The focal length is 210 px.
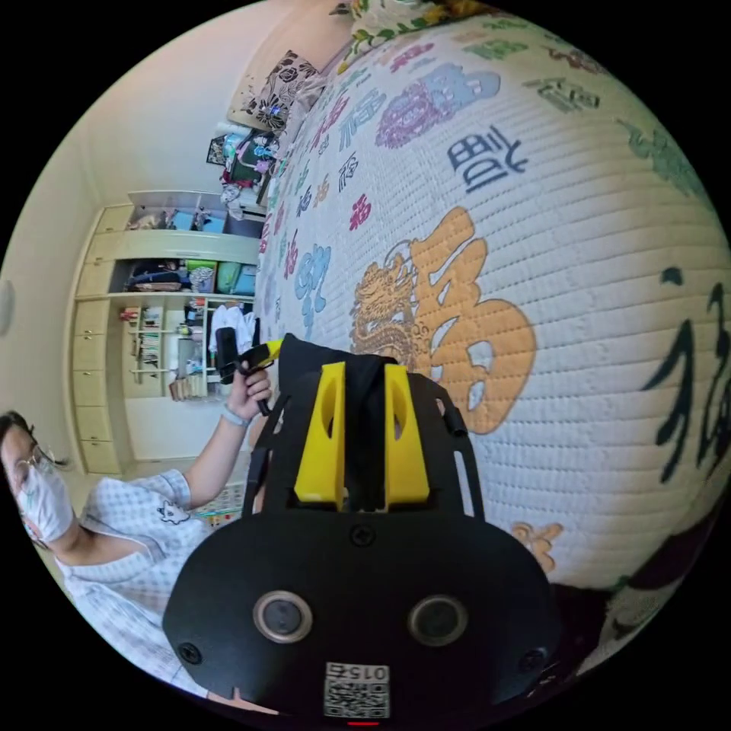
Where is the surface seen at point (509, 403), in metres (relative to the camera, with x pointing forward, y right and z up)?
(0.095, 0.076, -0.017)

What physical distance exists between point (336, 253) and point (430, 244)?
0.480 ft

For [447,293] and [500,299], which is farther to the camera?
[447,293]

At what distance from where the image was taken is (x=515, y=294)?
0.09 meters

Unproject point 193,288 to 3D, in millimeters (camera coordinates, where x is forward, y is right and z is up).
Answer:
(1745, -1856, 888)

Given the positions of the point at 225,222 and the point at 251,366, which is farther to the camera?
the point at 225,222

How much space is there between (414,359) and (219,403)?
2684mm

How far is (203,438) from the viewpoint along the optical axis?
6.564ft

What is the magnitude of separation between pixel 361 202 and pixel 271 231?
64.9cm

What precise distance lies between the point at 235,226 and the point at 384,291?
2831mm

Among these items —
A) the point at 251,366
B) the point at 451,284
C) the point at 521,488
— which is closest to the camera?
the point at 521,488

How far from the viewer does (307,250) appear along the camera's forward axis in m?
0.31

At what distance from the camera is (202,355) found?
1882 mm

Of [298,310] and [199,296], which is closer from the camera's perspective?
[298,310]

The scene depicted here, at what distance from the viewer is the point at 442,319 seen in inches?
5.07

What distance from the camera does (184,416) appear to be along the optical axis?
1881mm

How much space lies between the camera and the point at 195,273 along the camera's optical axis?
1723mm

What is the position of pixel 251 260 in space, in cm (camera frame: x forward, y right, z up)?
(203.0, -130.0, 127.0)

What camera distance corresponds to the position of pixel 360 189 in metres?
0.19

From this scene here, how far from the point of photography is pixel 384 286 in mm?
172

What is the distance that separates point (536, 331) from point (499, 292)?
29 mm

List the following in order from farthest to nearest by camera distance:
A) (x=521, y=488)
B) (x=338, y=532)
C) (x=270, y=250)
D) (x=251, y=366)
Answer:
(x=270, y=250) > (x=251, y=366) > (x=521, y=488) > (x=338, y=532)
